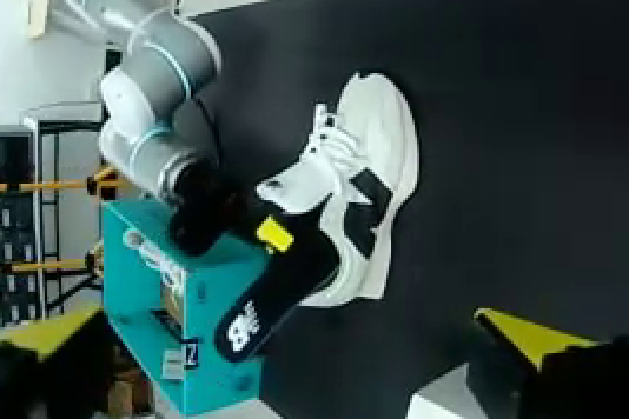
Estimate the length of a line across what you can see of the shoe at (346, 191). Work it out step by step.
Real size ≈ 14.5 cm
Edges: (282, 172), (400, 207)
Apparent size = √((400 − 282)² + (207 − 172)²) = 123 px
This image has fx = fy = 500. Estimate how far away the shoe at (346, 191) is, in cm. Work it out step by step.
Distance from the camera = focal length × real size / apparent size = 500 × 14.5 / 123 = 58.9 cm
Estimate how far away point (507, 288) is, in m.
0.471
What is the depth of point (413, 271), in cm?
57.1
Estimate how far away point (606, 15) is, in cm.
38.4
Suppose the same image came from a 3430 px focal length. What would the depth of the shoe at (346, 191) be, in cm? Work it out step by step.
Distance from the camera = focal length × real size / apparent size = 3430 × 14.5 / 123 = 404.3 cm
